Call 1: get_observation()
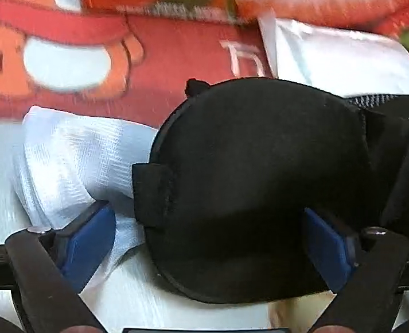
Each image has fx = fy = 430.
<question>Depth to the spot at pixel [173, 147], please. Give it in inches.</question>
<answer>Around 5.1 in.</answer>
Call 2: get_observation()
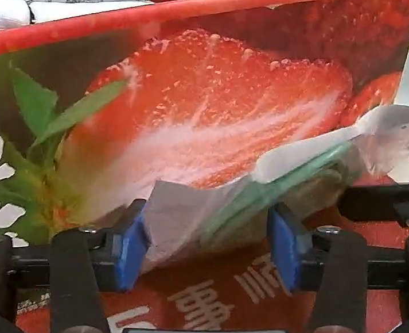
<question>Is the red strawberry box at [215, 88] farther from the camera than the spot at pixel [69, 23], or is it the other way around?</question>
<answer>The red strawberry box at [215, 88].</answer>
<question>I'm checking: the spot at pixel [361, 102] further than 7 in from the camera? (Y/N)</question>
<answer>Y.</answer>
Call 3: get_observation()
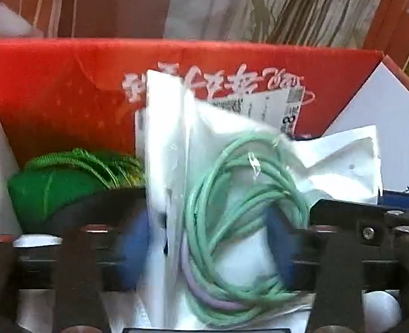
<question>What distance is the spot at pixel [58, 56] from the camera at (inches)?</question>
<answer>Around 9.8 in.</answer>
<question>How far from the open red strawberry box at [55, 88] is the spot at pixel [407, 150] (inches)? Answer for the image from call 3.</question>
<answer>Around 10.4 in.</answer>
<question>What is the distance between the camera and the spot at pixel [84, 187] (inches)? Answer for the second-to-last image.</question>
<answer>Around 6.1 in.</answer>
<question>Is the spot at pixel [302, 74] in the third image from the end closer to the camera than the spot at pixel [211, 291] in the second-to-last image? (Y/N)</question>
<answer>N.</answer>
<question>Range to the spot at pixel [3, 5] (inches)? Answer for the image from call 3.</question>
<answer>Around 15.9 in.</answer>
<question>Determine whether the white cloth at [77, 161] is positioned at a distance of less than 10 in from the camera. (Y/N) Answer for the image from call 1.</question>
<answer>Y.</answer>
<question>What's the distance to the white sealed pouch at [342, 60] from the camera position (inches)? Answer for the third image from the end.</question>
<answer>Around 10.7 in.</answer>
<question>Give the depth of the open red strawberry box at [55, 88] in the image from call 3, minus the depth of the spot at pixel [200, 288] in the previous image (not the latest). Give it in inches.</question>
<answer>2.4 in.</answer>
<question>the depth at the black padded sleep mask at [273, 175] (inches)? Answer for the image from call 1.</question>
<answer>Around 5.5 in.</answer>
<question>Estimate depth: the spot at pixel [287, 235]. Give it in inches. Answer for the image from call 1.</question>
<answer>Around 5.8 in.</answer>
